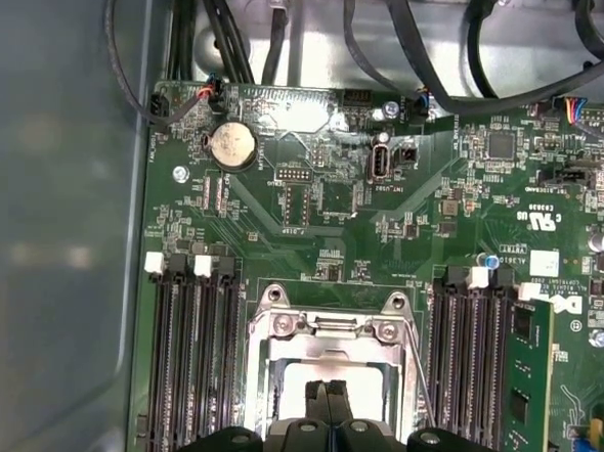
How far away from the viewer does pixel (x=305, y=152) sit (millimetres)?
Answer: 188
If I'm looking through this camera, how far away is pixel (x=273, y=109) (millimetres)?
Answer: 188
How much is the distance from pixel (x=305, y=152) to pixel (x=17, y=74) (millimetres)?
Answer: 111
